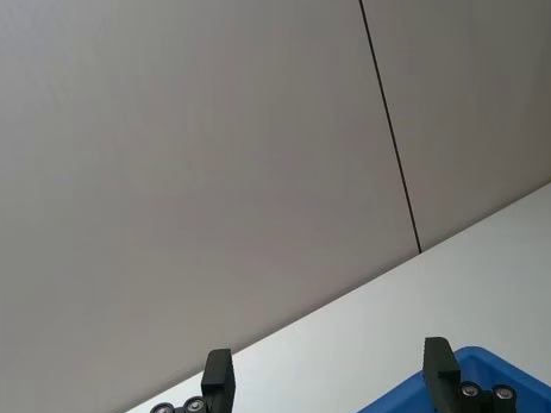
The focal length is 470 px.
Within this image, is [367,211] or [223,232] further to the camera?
[367,211]

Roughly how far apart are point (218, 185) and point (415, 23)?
32.7cm

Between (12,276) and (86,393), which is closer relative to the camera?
(12,276)

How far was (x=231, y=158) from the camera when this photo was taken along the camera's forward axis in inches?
20.58

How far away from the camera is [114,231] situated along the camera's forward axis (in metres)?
0.485

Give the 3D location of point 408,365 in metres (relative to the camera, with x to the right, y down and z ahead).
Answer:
(0.128, 0.153, 0.444)

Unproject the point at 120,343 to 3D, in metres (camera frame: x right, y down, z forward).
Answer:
(-0.163, 0.144, 0.505)

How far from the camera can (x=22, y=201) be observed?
0.448m

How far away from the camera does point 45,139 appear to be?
1.474 ft

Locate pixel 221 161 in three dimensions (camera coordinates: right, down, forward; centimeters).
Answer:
(-5.8, -5.0, 51.9)

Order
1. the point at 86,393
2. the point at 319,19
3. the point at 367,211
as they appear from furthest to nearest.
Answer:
the point at 367,211
the point at 319,19
the point at 86,393

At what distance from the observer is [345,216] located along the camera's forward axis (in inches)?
23.34

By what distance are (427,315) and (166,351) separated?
291mm

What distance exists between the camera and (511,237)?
1.986 feet

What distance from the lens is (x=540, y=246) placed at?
1.841ft

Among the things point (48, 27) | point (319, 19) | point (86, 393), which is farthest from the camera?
point (319, 19)

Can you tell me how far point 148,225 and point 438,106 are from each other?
1.327 ft

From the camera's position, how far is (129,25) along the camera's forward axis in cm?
46.1

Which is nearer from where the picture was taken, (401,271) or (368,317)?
(368,317)

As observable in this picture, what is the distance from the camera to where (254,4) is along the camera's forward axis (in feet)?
1.656

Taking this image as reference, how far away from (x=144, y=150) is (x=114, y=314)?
0.173 meters

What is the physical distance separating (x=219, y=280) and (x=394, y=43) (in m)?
0.361

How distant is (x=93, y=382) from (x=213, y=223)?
20.7cm
